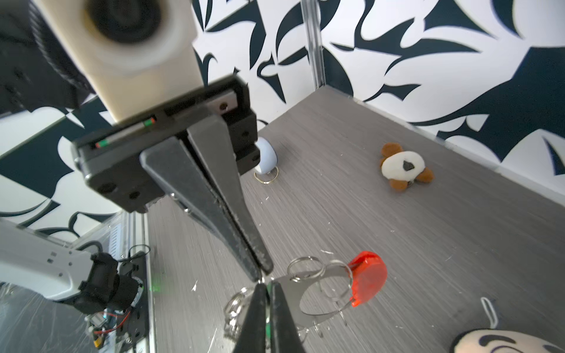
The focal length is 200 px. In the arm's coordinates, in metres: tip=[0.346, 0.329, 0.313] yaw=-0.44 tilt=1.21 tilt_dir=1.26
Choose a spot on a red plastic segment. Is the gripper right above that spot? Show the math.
Red plastic segment: pixel (367, 266)
Where the gripper would land: (267, 291)
Offset right in the picture: about 0.053 m
Offset up in the picture: about 0.017 m
Picture right, in the arm's axes = (cos(yaw), sin(yaw)) = (cos(-0.44), sin(-0.44)) = (0.905, -0.426)
Picture up, in the arm's axes = (-sin(yaw), cos(yaw)) = (0.426, 0.905)
Move = offset right * picture right + offset up * picture up = 0.053 * (0.905, -0.426) + 0.017 * (0.426, 0.905) = (0.055, -0.007) m
Goal = tip + move = (0.346, 0.329) + (0.055, -0.007) = (0.401, 0.322) m
Length of the move = sqrt(0.055^2 + (-0.007)^2) = 0.055 m
Lined up (within 0.02 m)? 0.055 >= 0.02, so no
